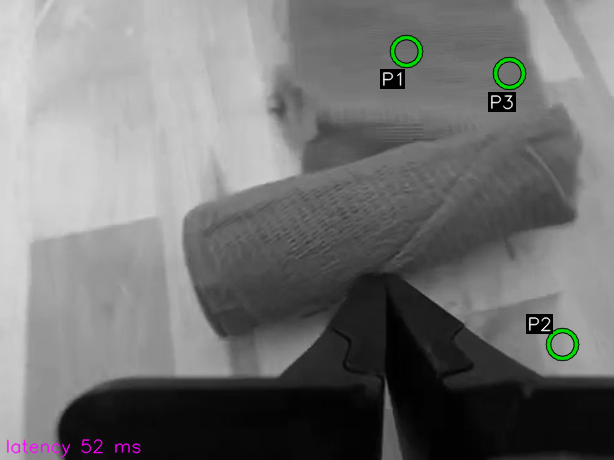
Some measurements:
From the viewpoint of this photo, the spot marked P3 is 15 centimetres away.
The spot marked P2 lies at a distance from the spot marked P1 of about 12 centimetres.
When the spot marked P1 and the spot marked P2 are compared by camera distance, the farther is the spot marked P1.
